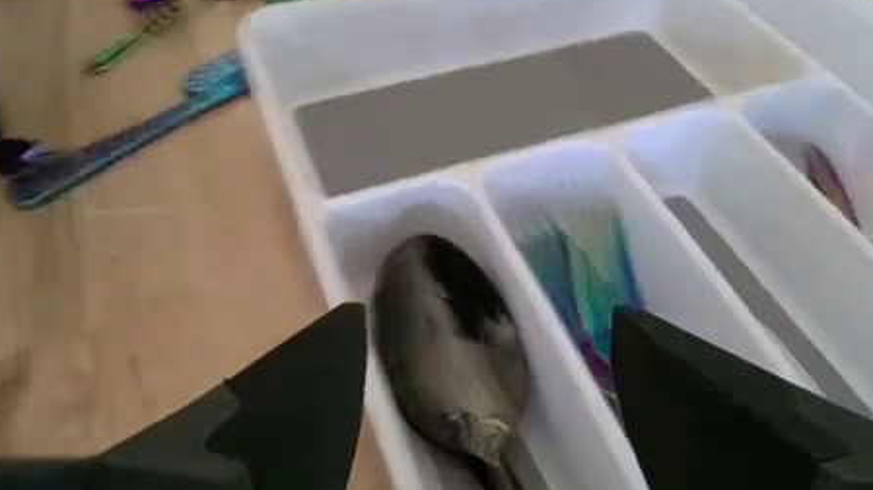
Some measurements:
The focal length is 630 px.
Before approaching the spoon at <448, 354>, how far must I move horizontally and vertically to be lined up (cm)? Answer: left: 0.6 / down: 5.1
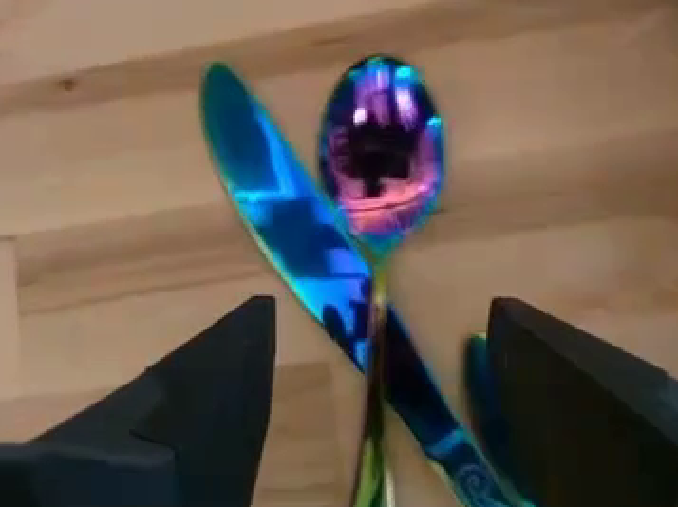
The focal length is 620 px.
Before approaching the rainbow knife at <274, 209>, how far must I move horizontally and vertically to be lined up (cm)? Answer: left: 1.9 / up: 0.4
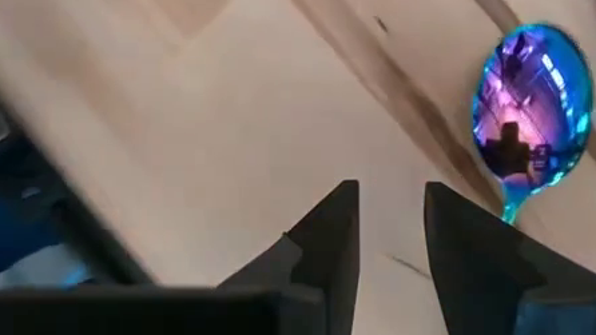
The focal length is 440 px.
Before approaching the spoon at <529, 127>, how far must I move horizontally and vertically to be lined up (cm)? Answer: right: 3.5 / up: 1.6
